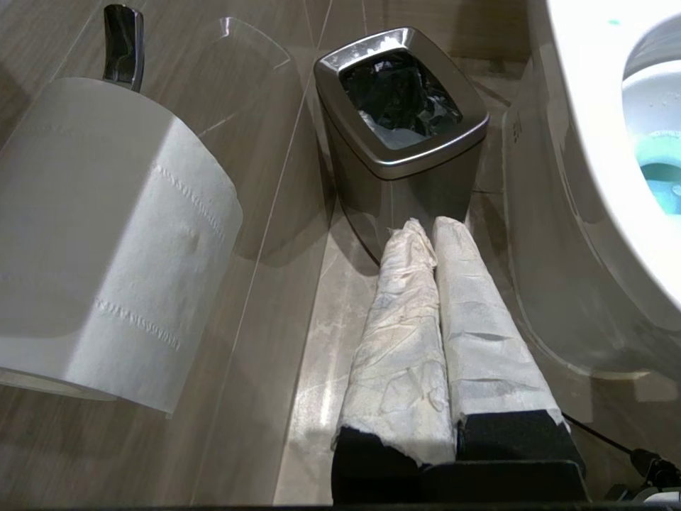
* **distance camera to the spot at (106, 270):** 0.15 metres
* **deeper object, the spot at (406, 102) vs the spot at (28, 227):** The spot at (406, 102)
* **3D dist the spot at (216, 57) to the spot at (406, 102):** 0.37 metres
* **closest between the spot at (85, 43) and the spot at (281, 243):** The spot at (85, 43)
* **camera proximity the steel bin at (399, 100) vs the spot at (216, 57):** The spot at (216, 57)
